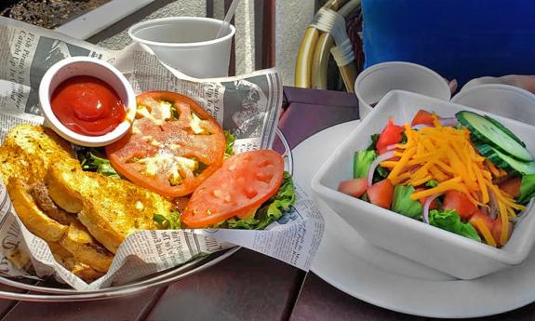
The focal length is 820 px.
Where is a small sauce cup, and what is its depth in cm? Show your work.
Pixel: (94, 72)
Opposite edges: (45, 73), (131, 123)
Span in pixels = √((131 − 45)² + (123 − 73)²) = 99 px
Real span ≈ 6.9 cm
Distance = focal length × real span / span in pixels = 820 × 6.9 / 99 = 57.2 cm
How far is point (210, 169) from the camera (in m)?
0.562
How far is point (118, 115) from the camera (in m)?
0.577
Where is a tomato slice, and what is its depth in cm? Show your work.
Pixel: (169, 145)
Opposite edges: (110, 160), (222, 131)
Span in pixels = √((222 − 110)² + (160 − 131)²) = 116 px
Real span ≈ 8.2 cm
Distance = focal length × real span / span in pixels = 820 × 8.2 / 116 = 58.0 cm
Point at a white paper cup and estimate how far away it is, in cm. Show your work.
Pixel: (188, 44)
Opposite edges: (130, 27), (230, 56)
Span in pixels = √((230 − 130)² + (56 − 27)²) = 104 px
Real span ≈ 7.8 cm
Distance = focal length × real span / span in pixels = 820 × 7.8 / 104 = 61.5 cm
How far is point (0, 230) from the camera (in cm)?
47.0
